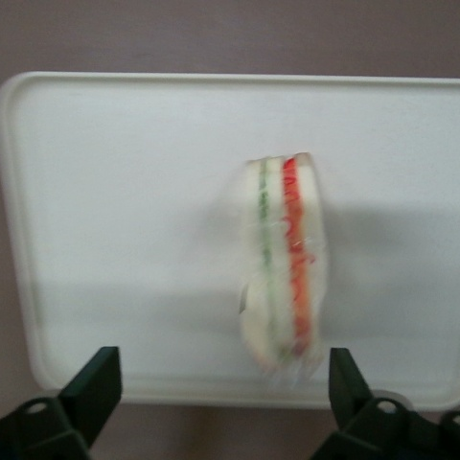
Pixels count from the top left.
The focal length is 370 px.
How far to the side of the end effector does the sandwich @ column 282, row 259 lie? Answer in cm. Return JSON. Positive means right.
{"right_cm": 3.1}
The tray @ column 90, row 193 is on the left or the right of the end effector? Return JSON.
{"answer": "left"}
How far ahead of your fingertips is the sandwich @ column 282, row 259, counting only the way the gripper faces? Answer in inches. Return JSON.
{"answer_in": 3.9}
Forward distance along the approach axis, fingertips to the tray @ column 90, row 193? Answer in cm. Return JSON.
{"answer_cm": 13.6}
